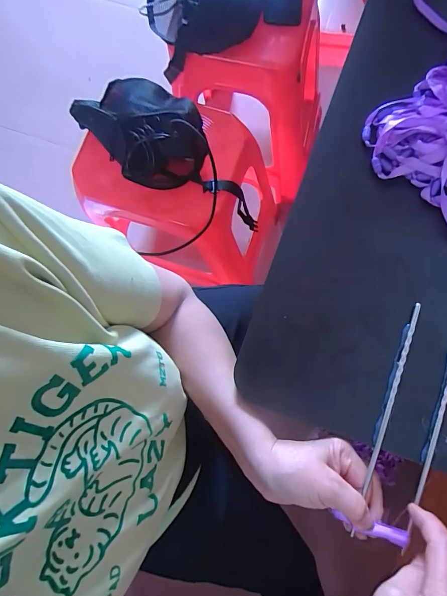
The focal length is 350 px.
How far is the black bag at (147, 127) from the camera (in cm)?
64.9
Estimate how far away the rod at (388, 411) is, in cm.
33.1
